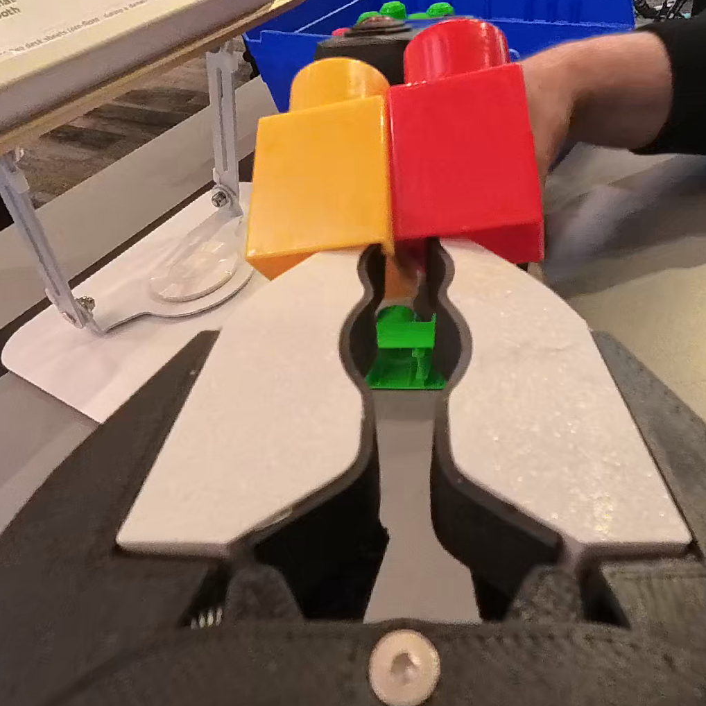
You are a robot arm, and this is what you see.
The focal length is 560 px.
closer to camera (the spot at pixel (580, 630) vs the spot at pixel (191, 110)): The spot at pixel (580, 630).
closer to camera (the spot at pixel (59, 110) vs the spot at pixel (609, 306)): The spot at pixel (59, 110).
closer to camera (the spot at pixel (671, 542) vs the spot at pixel (55, 300)): The spot at pixel (671, 542).
range to the spot at pixel (559, 391): 0.08 meters.
dist the spot at pixel (55, 300) to the spot at pixel (59, 110): 0.14 meters.
3D dist the spot at pixel (559, 391) to the spot at pixel (191, 110): 3.02 meters.
